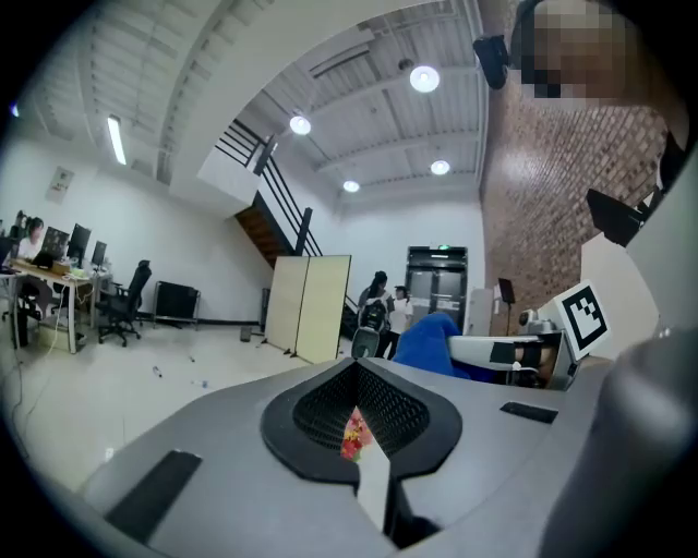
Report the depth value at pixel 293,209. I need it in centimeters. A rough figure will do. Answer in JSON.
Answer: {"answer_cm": 429}
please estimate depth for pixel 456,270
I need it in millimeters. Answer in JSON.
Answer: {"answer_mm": 4793}
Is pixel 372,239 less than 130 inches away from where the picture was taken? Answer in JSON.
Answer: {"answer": false}
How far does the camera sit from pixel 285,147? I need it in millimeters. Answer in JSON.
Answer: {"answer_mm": 4204}
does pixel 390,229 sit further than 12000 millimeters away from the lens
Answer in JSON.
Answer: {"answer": false}
